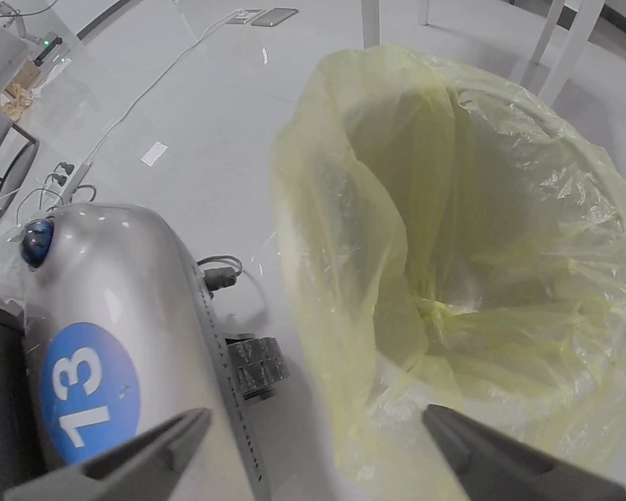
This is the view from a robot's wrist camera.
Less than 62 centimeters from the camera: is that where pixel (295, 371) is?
yes
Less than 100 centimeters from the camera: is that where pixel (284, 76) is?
yes
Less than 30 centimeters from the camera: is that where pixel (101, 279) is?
yes
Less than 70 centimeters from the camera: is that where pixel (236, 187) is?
yes
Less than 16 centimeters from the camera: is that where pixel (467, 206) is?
no
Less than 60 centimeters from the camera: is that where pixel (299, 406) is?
yes
